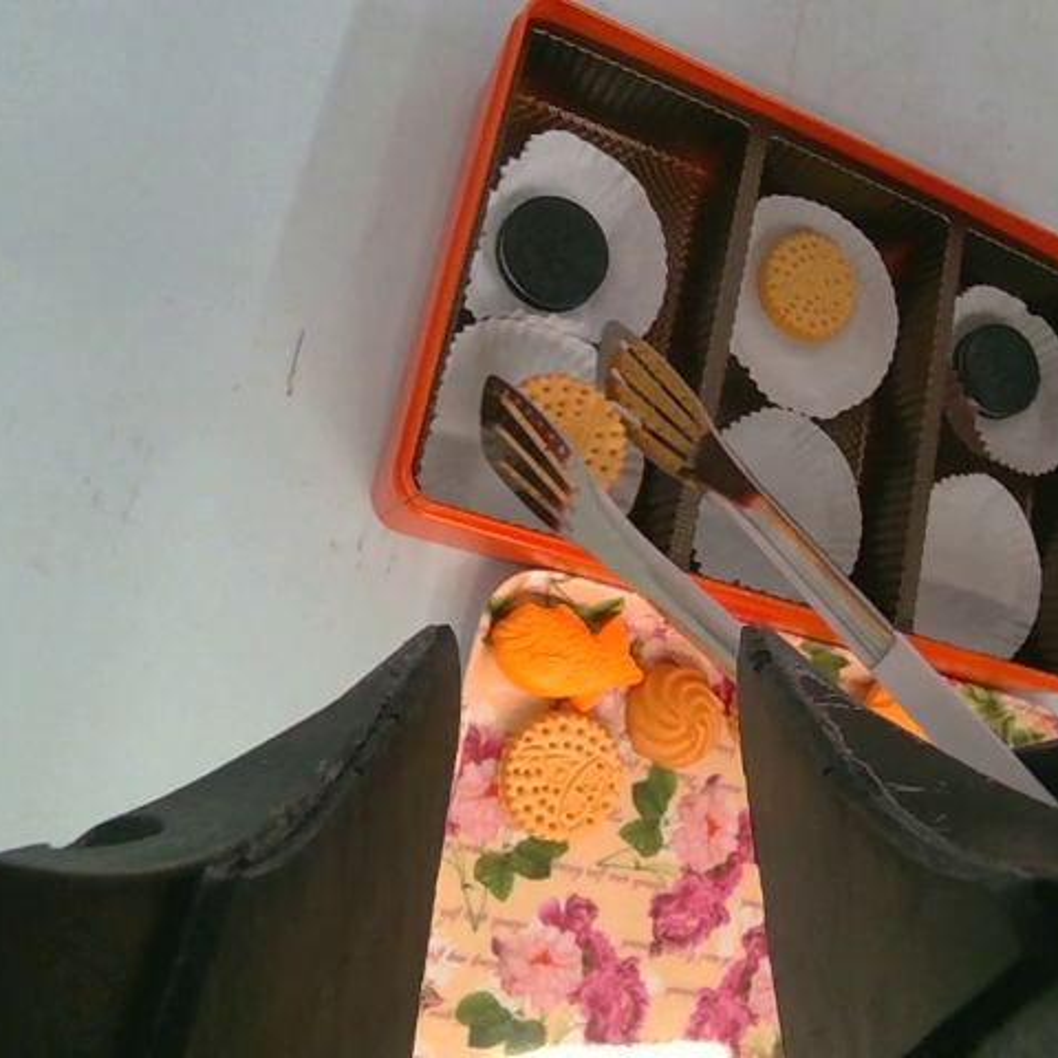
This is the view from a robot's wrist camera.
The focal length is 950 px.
(1) Would the left arm have the shorter reach to the orange box at pixel (715,144), if arms stood at the photo's left and right edges?
Solution: no
(2) Nudging the orange box at pixel (715,144) so it sits nearer the image's vertical centre line means moving it which way, right or left?
Solution: left
